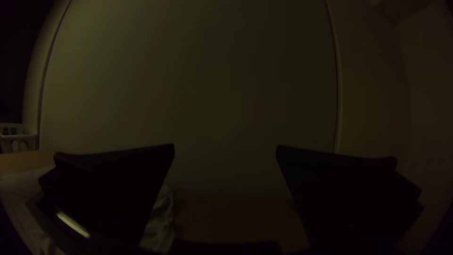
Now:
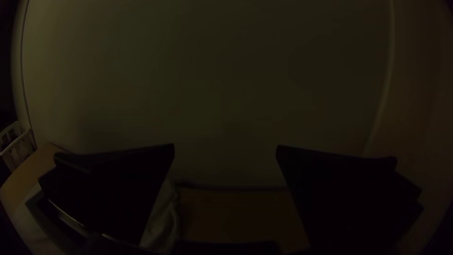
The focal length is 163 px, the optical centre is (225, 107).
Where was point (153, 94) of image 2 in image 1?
[167, 118]
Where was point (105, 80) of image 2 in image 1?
[133, 106]
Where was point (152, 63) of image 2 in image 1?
[169, 98]
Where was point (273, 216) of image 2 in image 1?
[251, 210]
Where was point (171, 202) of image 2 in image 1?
[168, 198]
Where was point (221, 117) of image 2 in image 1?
[210, 136]
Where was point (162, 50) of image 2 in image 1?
[176, 91]
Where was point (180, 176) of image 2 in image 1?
[177, 184]
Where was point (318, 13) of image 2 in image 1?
[271, 68]
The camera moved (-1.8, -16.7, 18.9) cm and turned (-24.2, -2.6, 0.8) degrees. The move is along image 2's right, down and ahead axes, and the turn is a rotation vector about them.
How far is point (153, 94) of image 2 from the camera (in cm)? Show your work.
In image 1: (167, 118)
Lens distortion: too large to triangulate
Depth ≈ 36.3 cm
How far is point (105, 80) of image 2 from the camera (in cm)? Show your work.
In image 1: (133, 106)
Lens distortion: too large to triangulate
Depth ≈ 34.7 cm
